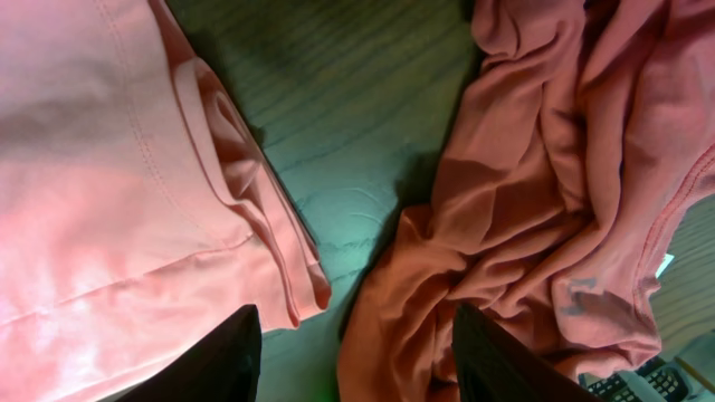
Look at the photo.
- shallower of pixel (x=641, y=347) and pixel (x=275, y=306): Pixel (x=275, y=306).
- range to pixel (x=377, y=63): 6.3 inches.
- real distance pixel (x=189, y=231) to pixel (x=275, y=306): 2.3 inches.
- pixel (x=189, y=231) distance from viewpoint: 7.0 inches.
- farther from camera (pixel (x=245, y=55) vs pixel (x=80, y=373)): Pixel (x=80, y=373).
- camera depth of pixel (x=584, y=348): 9.1 inches.
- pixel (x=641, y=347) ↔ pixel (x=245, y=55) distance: 12.0 inches.
